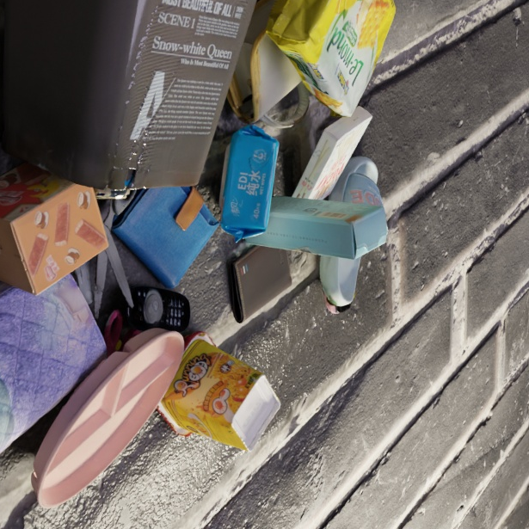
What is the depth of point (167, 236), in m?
0.892
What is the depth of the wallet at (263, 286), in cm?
108.9
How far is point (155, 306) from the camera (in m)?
0.916
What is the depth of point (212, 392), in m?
0.921
